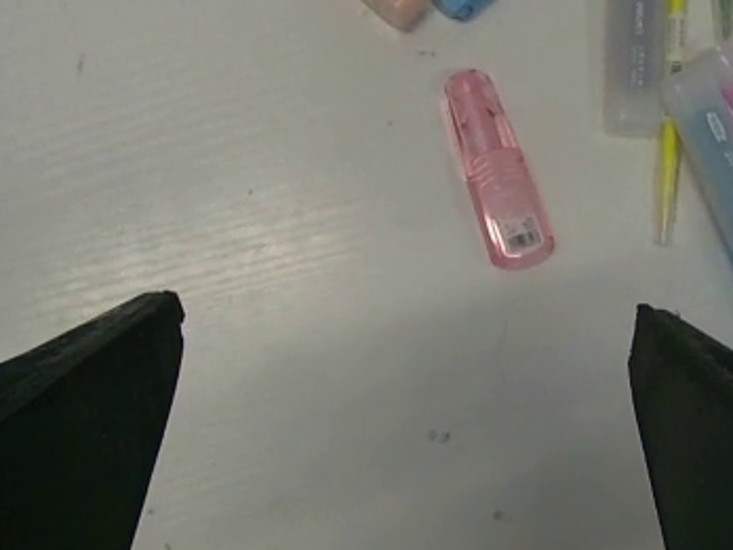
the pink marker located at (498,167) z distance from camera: 0.333 m
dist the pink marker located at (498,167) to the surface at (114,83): 0.161 m
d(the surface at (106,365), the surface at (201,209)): 0.226 m
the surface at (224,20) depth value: 0.345 m
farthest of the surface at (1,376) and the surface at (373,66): the surface at (373,66)
